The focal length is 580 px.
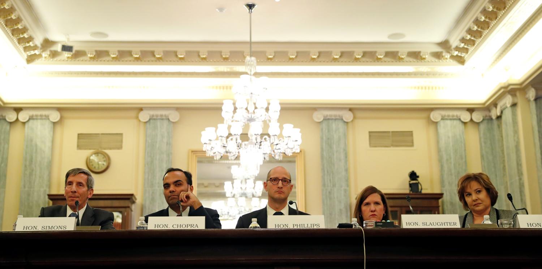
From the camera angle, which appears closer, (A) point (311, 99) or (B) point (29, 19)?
(B) point (29, 19)

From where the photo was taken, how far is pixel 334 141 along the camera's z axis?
9.09 meters

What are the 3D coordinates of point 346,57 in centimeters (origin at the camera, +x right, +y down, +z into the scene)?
(115, -116, 884)

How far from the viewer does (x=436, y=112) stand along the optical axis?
9227 millimetres

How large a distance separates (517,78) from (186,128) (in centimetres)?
499

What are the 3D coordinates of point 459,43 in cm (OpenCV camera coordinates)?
(269, -130, 830)

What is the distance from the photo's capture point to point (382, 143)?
920cm

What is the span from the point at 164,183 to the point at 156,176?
4.74 m

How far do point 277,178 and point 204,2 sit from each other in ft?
12.5

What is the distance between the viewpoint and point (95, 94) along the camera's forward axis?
30.2 feet

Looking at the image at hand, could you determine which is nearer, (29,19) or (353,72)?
(29,19)

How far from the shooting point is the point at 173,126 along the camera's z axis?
9195 mm

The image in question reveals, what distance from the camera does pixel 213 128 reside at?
7258mm

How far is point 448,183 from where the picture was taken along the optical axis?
349 inches

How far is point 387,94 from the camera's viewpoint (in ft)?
30.6

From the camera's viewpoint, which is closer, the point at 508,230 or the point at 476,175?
the point at 508,230

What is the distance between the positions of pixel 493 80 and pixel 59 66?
6.56 m

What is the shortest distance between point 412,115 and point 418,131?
285mm

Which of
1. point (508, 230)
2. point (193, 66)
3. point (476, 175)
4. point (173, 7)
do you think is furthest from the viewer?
point (193, 66)

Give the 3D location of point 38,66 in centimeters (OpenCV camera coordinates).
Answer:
(-353, -103, 881)

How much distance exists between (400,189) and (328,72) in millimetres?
2121

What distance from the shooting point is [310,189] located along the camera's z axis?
898 cm

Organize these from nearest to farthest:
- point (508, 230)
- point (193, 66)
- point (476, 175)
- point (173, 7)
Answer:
point (508, 230) < point (476, 175) < point (173, 7) < point (193, 66)
